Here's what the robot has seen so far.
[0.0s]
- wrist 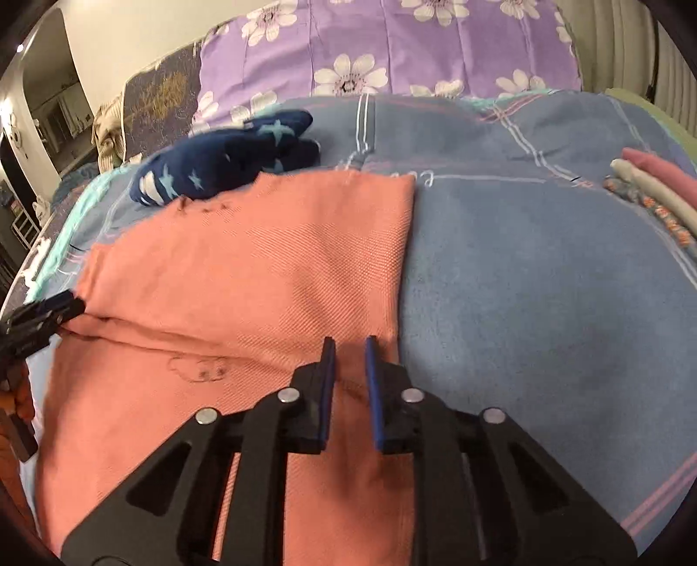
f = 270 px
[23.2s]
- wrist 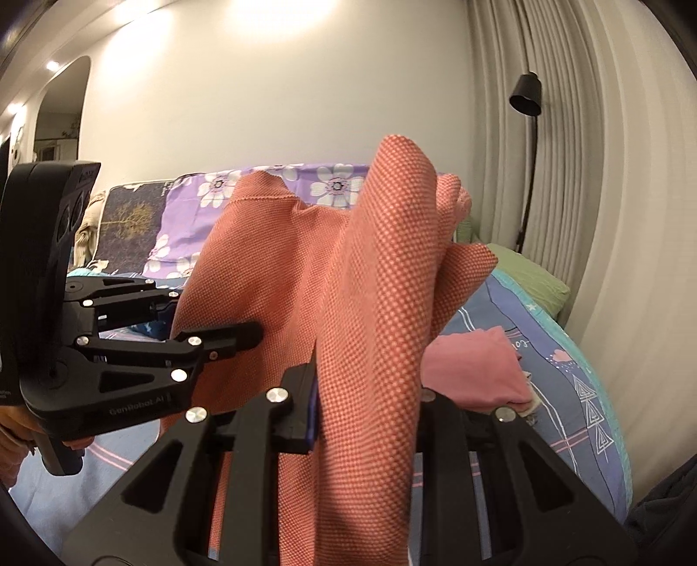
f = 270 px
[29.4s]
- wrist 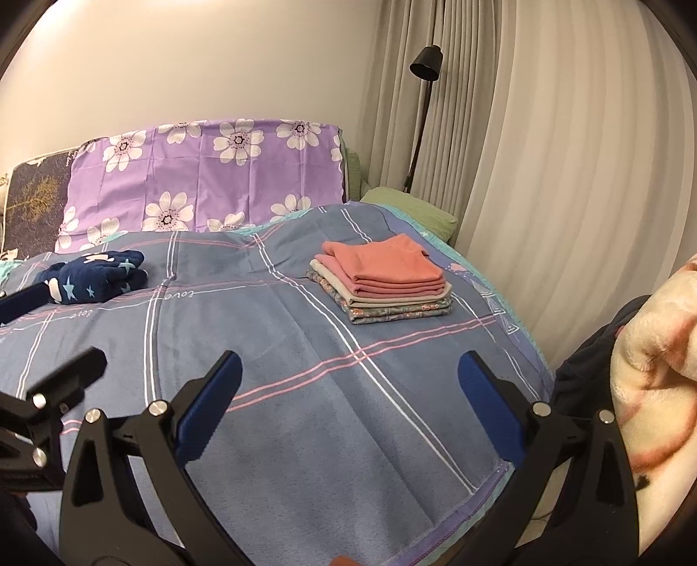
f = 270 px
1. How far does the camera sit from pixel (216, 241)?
Depth: 846 millimetres.
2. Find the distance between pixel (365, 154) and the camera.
It's about 1564 millimetres away.
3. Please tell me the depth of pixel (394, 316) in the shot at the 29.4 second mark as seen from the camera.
It's about 512 millimetres away.
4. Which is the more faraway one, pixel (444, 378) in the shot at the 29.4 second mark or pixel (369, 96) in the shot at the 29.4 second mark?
Pixel (369, 96) in the shot at the 29.4 second mark is the more distant one.
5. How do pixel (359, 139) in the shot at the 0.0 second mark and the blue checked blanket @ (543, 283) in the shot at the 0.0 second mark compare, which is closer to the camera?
That's the blue checked blanket @ (543, 283) in the shot at the 0.0 second mark.
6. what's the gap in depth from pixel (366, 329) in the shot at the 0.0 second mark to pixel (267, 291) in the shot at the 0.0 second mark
I'd say 23 millimetres.
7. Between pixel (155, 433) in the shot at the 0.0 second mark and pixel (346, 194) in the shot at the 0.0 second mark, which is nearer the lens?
Pixel (155, 433) in the shot at the 0.0 second mark is closest.
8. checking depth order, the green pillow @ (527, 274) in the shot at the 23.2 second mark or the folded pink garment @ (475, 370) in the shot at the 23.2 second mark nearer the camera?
The folded pink garment.
